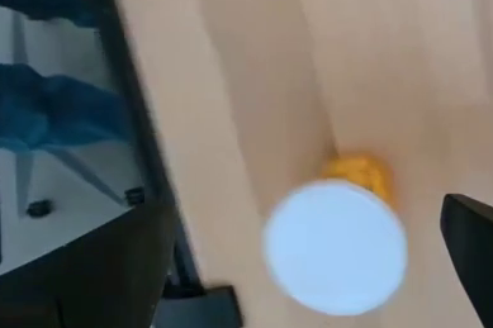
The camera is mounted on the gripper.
Question: Find the distance between the round white cap and the camera. Report lengths in m.
Answer: 0.13

Question: Planning a pinch grasp on the round white cap: how wide is it? Report lengths in m.
Answer: 0.05

